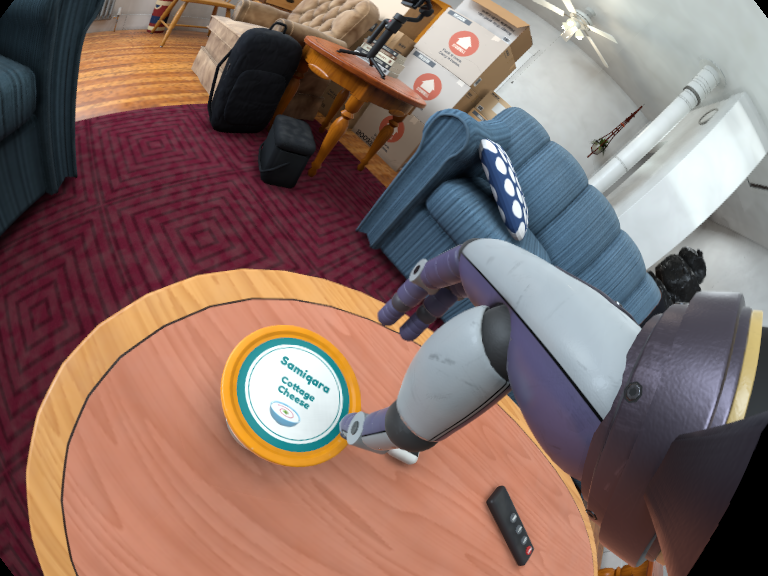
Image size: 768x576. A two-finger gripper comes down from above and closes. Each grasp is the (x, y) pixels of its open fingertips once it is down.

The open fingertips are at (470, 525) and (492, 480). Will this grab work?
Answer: No

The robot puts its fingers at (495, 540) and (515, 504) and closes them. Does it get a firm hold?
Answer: Yes

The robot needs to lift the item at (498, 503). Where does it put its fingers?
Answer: [[498, 548], [515, 503]]

